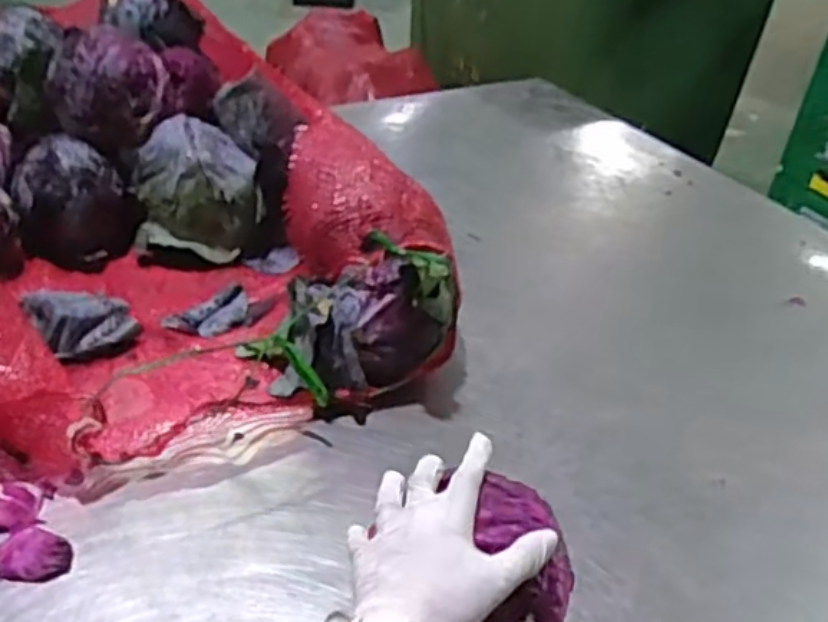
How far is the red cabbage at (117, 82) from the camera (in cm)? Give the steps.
Endpoints: (111, 26), (111, 157)
Physical size ≈ 16.1 cm
Apparent size = 157 - 26 = 131 px
Focal length ≈ 820 px
Distance = focal length × physical size / apparent size = 820 × 16.1 / 131 = 100.8 cm
